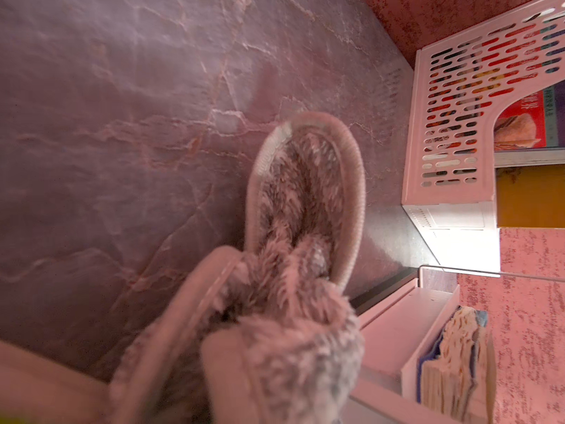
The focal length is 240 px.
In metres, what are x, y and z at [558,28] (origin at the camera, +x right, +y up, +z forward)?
(0.316, 0.198, 0.277)

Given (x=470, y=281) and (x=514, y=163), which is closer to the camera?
(x=514, y=163)

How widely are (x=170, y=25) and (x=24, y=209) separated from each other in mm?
78

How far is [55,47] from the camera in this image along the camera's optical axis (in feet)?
0.221

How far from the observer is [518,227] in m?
0.303

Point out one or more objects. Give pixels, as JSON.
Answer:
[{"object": "cloth", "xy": [305, 205]}]

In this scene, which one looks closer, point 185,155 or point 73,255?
point 73,255

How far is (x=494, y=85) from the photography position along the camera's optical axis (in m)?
0.297

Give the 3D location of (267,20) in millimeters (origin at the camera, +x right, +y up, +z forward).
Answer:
(-9, 101, 133)

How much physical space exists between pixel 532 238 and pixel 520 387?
366mm

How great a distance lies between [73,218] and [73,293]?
2.1 centimetres

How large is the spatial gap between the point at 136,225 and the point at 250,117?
7.3cm

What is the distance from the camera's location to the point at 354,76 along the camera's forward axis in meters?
0.215

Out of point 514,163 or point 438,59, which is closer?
point 514,163

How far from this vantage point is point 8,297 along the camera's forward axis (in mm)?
60

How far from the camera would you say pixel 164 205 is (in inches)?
3.51

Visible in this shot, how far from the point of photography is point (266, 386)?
0.150ft

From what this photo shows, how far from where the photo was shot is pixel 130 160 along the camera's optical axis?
8.1 cm
